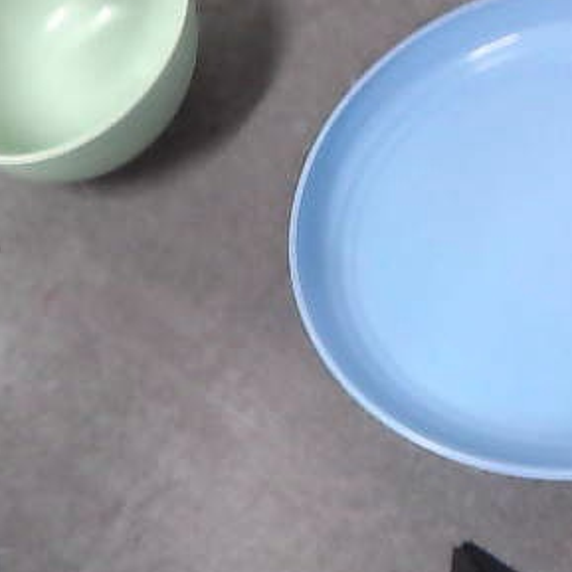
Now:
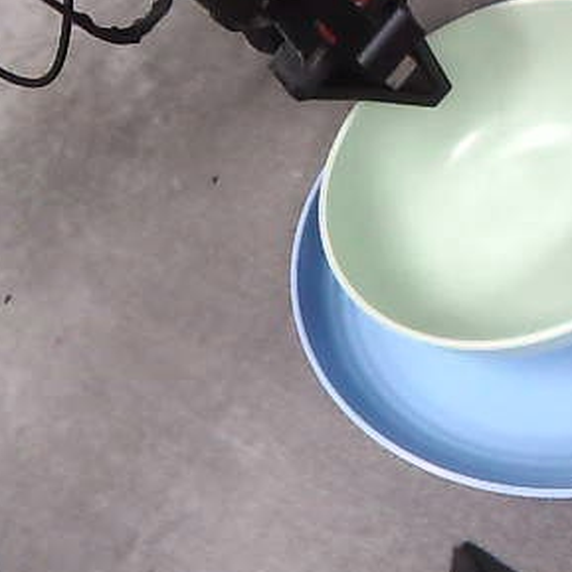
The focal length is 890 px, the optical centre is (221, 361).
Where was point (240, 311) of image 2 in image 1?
[236, 272]
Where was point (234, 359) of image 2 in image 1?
[228, 321]
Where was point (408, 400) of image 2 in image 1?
[407, 371]
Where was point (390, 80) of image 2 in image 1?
moved
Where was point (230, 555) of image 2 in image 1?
[218, 524]
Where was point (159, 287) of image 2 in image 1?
[152, 244]
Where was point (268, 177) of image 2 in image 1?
[269, 129]
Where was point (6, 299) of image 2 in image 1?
out of view
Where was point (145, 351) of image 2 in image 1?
[136, 310]
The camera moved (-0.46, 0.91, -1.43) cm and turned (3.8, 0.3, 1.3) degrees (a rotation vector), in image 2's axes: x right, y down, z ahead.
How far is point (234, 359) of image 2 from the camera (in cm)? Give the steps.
In image 1: (228, 321)
Lens distortion: small
Without the rotation = (228, 321) rotated by (-3.8, -0.3, -1.3) degrees = (223, 380)
Shift in y = 380 - 359 = 21 px
Pixels from centre = 380 - 361 = 19 px
Depth = (focal length * move down - pixels from centre * move ahead) / shift = (890 * 0.91 - 19 * (-1.43)) / 21 = (809.9 - (-27.17)) / 21 = 837.07 / 21 = 39.9 cm
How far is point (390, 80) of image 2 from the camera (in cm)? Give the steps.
In image 1: it moved, so can't triangulate
Depth ~ 35.8 cm
